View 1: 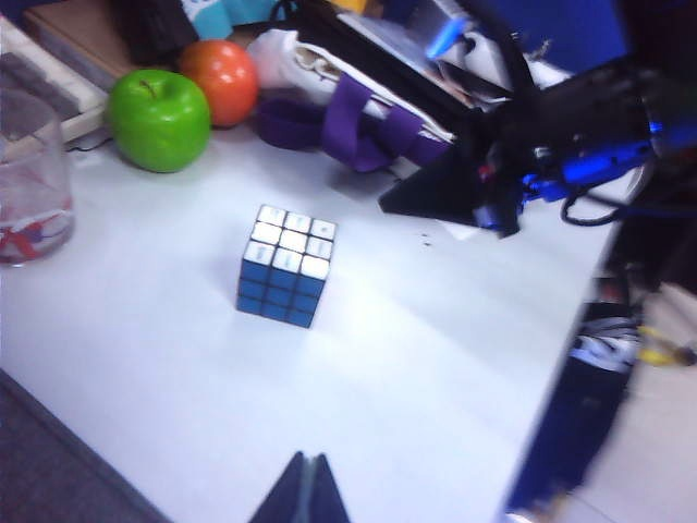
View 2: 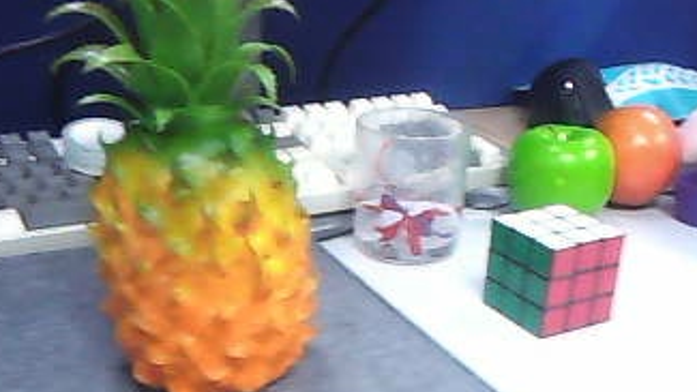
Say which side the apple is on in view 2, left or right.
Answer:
right
